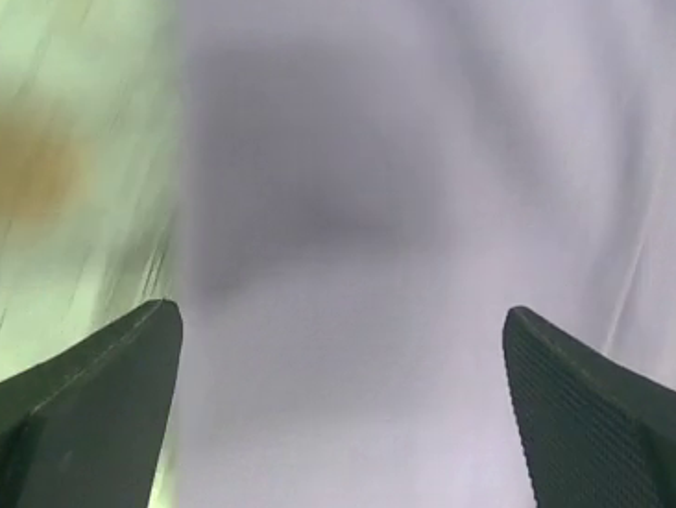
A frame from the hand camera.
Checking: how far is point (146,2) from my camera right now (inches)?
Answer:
Depth: 5.6 inches.
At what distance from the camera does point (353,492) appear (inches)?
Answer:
The depth is 8.2 inches.
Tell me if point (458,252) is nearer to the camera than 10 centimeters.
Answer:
no
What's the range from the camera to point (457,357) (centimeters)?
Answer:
Somewhere near 19.1 centimeters.
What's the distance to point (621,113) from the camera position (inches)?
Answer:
The depth is 6.5 inches.
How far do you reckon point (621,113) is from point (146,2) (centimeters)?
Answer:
That's roughly 10.6 centimeters.
